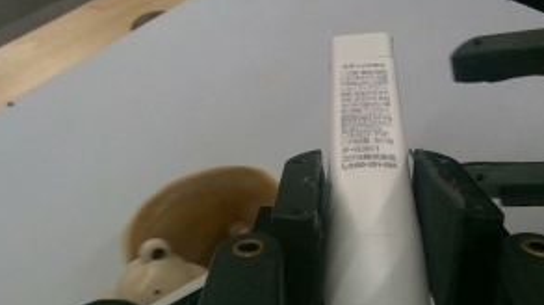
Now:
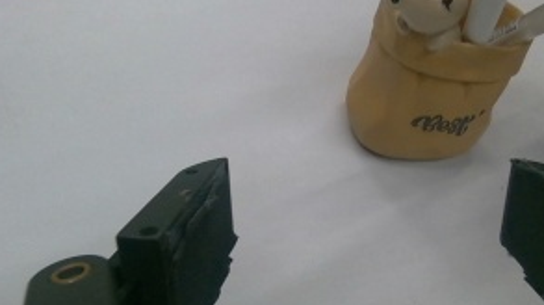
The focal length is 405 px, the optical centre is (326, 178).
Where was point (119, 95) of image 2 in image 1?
out of view
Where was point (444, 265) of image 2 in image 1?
out of view
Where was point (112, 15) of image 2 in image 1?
out of view
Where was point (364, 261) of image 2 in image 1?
out of view
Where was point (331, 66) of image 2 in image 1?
hidden
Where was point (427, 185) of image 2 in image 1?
out of view
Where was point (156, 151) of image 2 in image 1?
out of view
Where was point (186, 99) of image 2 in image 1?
out of view
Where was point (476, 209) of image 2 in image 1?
out of view
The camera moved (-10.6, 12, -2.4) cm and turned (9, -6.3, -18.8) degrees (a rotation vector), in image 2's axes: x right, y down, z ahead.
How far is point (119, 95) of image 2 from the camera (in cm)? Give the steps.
In image 1: out of view, so can't triangulate
Estimated depth ≈ 23.8 cm
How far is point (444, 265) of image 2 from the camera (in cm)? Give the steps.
In image 1: out of view, so can't triangulate
Estimated depth ≈ 19.4 cm
